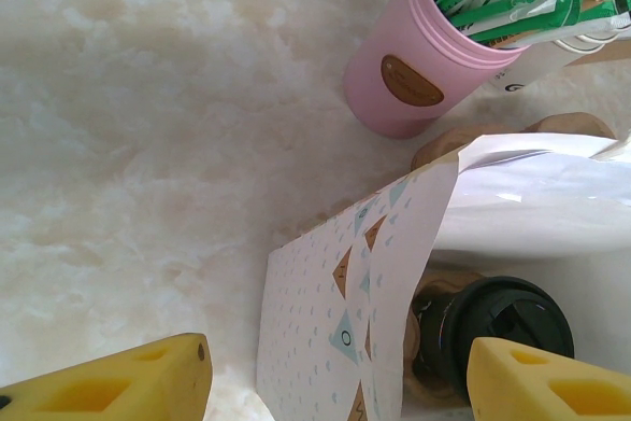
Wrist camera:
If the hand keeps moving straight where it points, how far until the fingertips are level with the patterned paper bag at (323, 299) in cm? 6.3 cm
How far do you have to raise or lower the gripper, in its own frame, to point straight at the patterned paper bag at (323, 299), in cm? down by 3.6 cm
